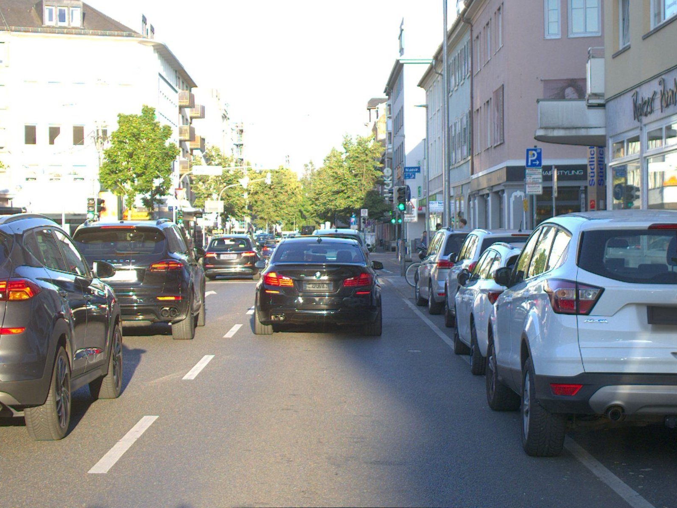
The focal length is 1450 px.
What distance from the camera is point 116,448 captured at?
10.3 m

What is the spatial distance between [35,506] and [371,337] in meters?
13.4

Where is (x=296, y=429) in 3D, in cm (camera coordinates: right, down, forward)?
(-32, 136, 1132)

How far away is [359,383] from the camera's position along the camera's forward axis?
15020mm

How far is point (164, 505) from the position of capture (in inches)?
325

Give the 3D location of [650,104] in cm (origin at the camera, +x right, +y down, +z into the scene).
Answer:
(637, -303, 2956)

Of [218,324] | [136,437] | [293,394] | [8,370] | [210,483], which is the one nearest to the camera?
[210,483]

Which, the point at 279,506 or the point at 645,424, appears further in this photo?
the point at 645,424

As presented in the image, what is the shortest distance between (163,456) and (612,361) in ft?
10.4

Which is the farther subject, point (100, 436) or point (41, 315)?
point (100, 436)

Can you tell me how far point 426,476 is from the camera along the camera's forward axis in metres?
9.16

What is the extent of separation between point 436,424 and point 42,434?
10.7ft

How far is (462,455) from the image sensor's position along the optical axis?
10.1 meters

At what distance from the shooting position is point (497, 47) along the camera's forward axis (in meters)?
59.7

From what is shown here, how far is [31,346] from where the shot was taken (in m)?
9.77

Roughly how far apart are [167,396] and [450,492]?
17.7 ft

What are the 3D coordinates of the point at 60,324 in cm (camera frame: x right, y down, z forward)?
(-188, 47, 978)

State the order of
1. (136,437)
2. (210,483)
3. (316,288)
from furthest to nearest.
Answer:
(316,288) → (136,437) → (210,483)

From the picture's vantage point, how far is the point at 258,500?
8313 mm

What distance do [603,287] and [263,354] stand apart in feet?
30.5

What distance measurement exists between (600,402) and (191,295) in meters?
11.3

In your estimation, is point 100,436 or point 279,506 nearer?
point 279,506

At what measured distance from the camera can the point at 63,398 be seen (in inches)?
397
